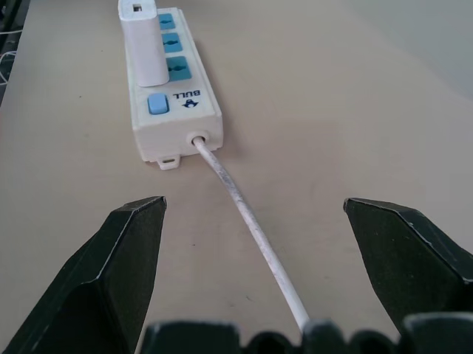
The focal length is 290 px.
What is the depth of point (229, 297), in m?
0.141
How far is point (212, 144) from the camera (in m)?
0.202
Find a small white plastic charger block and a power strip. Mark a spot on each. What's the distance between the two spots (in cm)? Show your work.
Small white plastic charger block: at (138, 14), depth ~ 16.8 cm
Power strip: at (178, 110), depth ~ 18.5 cm
Gap across the image ~ 5.7 cm
Depth gap = 18.5 - 16.8 = 1.7 cm
Total distance = sqrt(gap across the image**2 + depth gap**2) = sqrt(5.7**2 + 1.7**2) = 5.9 cm
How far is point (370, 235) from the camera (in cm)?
8.7
